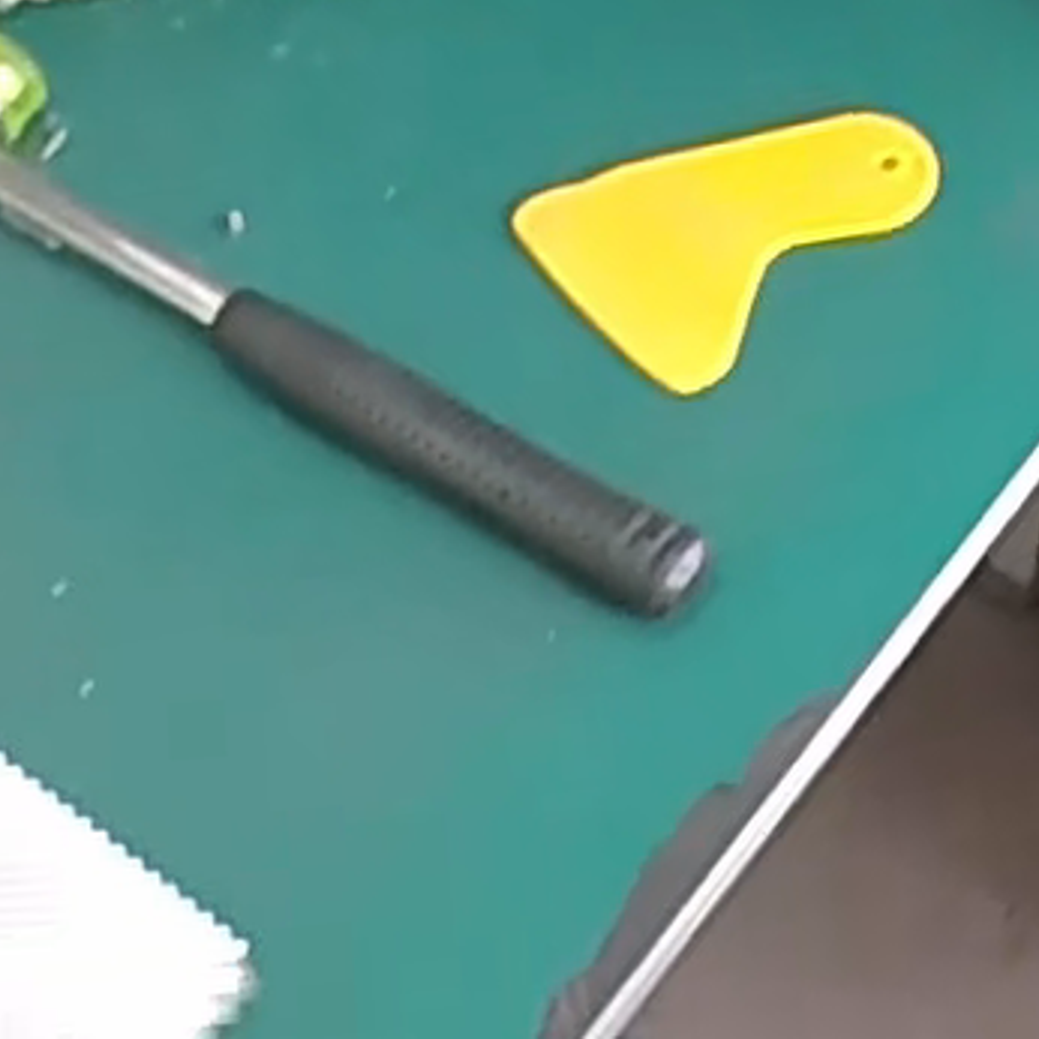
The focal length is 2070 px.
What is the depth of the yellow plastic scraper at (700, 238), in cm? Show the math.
Endpoints: (613, 349), (897, 116)
True span ≈ 9.5 cm
Span in pixels = √((897 − 613)² + (349 − 116)²) = 367 px
Distance = focal length × true span / span in pixels = 2070 × 9.5 / 367 = 53.6 cm
